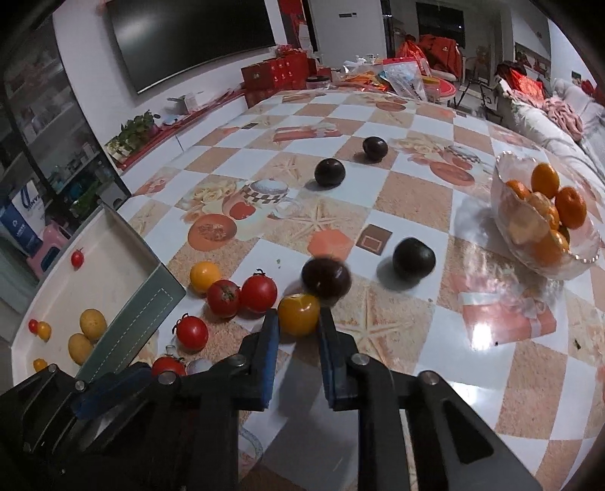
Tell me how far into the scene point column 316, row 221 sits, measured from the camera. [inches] 7.0
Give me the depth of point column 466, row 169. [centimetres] 19.3
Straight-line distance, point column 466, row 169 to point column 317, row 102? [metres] 0.301
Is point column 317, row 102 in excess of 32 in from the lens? No.
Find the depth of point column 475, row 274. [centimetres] 12.5
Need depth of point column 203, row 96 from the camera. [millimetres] 1668
